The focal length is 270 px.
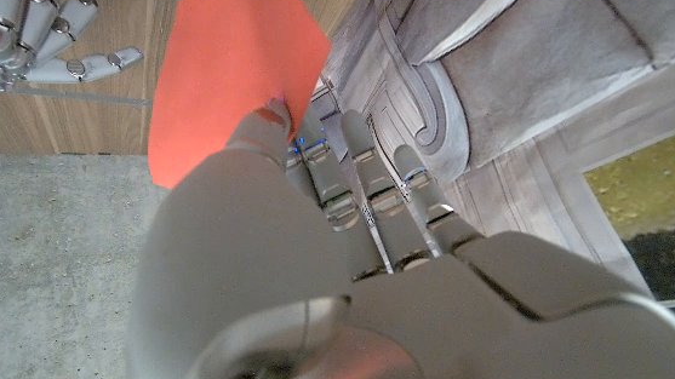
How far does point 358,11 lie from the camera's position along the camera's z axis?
0.584m

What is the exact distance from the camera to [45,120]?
1.779 feet

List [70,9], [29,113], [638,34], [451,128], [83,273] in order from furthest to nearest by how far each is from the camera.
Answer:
[83,273]
[29,113]
[451,128]
[638,34]
[70,9]

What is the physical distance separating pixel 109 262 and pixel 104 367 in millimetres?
217

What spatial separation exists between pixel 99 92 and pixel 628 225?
838 mm

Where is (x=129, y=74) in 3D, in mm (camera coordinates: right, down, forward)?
(-415, -209, 522)

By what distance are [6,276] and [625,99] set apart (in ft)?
3.397

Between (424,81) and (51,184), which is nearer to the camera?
(424,81)

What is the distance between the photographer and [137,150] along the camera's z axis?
0.732 m

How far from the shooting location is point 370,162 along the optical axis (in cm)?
13.0

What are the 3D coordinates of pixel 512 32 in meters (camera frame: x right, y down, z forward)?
(0.222, -0.184, 0.371)

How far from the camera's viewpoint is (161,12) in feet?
1.474

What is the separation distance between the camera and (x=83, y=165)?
0.663 meters

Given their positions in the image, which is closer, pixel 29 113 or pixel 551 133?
pixel 551 133

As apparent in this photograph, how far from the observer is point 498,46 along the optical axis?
0.386m

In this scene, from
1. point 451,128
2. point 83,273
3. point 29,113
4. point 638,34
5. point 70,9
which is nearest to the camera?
point 70,9

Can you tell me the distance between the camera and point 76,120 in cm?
57.0

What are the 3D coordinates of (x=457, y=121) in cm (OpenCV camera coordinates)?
(18.6, -9.7, 44.2)

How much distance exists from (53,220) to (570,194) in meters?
0.964

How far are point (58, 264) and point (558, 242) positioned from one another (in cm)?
92.2

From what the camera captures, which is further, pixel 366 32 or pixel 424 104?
pixel 366 32

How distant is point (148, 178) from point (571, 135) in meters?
0.911

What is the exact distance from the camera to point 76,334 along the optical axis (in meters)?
0.540
